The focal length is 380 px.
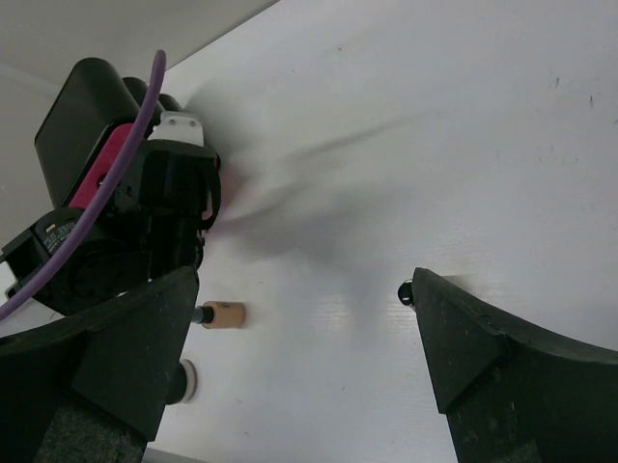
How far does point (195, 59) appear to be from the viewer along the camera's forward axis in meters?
0.724

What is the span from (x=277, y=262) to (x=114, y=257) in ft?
0.853

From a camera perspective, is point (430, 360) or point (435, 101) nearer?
point (430, 360)

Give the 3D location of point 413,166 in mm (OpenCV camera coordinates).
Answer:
(109, -71, 428)

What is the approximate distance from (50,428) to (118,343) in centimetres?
2.4

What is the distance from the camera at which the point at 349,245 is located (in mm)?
456

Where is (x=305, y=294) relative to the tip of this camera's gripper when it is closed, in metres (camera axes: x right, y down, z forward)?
(-0.009, 0.064, 0.329)

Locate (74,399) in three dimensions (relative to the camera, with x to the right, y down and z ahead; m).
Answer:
(-0.050, 0.035, 0.077)

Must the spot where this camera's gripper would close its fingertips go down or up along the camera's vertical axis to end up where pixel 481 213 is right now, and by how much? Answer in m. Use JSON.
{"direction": "up", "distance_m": 0.034}

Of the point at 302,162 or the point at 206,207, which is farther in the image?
the point at 302,162

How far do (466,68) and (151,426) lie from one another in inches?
17.32

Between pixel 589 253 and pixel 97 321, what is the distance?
36.9 cm

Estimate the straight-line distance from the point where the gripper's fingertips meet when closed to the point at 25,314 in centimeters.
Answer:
21.3

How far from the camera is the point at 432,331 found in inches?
4.89

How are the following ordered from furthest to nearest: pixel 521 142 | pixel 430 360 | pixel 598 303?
pixel 521 142 > pixel 598 303 > pixel 430 360

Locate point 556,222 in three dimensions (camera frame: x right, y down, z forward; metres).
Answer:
(0.217, -0.006, 0.340)

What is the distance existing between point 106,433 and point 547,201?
1.234 ft

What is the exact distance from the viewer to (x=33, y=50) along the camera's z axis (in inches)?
28.14

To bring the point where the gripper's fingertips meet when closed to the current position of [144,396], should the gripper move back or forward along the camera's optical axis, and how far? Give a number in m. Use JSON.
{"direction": "back", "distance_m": 0.042}

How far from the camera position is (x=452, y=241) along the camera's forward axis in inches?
15.32

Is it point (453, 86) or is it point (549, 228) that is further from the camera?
point (453, 86)

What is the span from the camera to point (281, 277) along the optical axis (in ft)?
1.655

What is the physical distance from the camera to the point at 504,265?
1.172 feet

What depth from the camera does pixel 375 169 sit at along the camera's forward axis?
456 mm

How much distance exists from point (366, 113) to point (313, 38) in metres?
0.170

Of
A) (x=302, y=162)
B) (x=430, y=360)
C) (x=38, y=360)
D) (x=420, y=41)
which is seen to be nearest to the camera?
(x=38, y=360)

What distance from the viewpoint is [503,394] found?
7.7 cm
